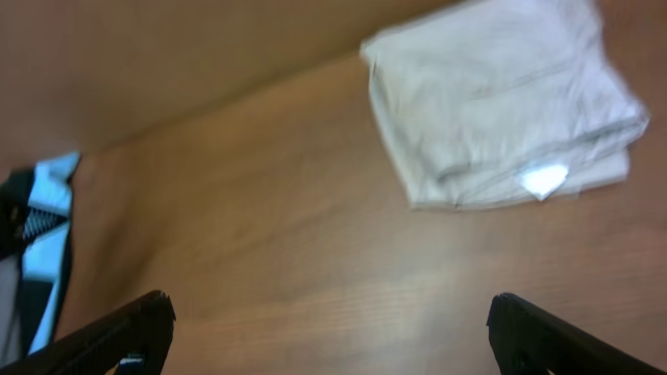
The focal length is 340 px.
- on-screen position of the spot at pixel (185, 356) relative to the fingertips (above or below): below
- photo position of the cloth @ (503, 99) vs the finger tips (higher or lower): higher
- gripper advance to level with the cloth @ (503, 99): 0.36 m
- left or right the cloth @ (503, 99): right
